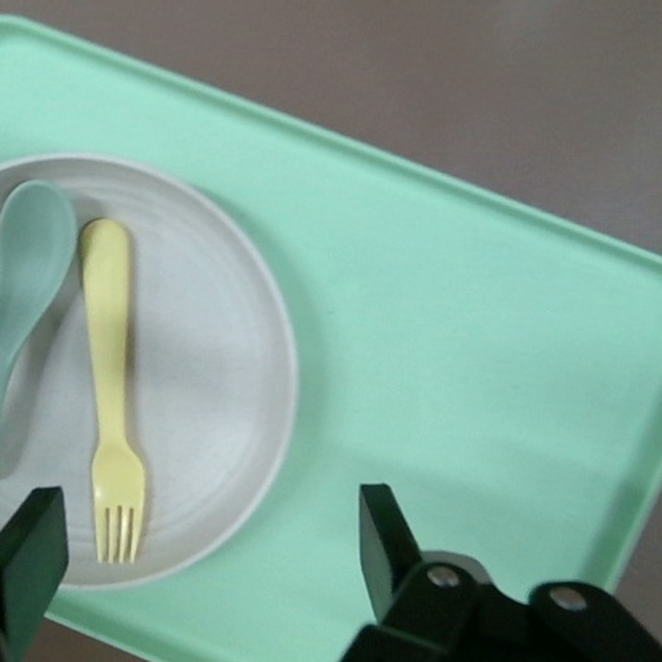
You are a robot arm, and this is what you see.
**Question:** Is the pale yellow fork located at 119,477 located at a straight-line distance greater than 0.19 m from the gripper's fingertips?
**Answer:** No

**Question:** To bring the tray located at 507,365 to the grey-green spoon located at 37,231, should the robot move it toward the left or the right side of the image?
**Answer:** left

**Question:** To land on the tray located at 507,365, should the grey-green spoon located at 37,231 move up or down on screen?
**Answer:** down

